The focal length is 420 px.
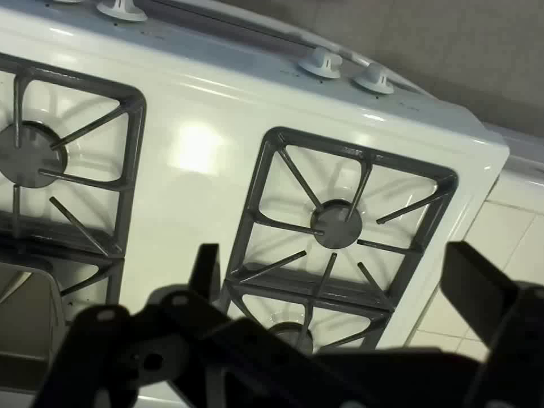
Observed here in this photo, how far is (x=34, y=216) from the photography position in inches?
21.08

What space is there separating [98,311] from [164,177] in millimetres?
426

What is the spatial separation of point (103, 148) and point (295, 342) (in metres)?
0.406

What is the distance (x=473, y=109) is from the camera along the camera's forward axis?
1.494 metres

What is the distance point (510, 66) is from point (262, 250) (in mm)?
1303

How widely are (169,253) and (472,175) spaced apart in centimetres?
41.3

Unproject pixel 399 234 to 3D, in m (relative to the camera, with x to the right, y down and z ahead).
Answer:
(0.181, 0.043, 0.598)

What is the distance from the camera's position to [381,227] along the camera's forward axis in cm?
59.1

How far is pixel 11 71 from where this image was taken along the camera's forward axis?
44.6 cm

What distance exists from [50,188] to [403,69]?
123.1 centimetres

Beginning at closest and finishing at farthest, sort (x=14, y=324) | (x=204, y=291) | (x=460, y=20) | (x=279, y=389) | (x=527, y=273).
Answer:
(x=279, y=389), (x=204, y=291), (x=14, y=324), (x=527, y=273), (x=460, y=20)

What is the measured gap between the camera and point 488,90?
4.832 feet

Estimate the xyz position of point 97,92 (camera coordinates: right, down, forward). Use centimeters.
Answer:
(-19.9, -12.7, 46.5)

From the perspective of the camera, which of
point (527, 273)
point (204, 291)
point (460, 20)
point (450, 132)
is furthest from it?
point (460, 20)

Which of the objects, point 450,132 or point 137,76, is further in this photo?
point 450,132

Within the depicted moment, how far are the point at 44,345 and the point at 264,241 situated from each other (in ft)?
1.160

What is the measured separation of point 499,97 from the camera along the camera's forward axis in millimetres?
1488

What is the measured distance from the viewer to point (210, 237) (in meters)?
0.557

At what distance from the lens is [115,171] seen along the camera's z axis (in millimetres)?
518

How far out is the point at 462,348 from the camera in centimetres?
67.0

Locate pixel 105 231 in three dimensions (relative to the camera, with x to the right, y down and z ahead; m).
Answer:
(-0.224, 0.037, 0.551)

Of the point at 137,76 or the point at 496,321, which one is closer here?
the point at 496,321

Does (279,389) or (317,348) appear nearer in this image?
(279,389)
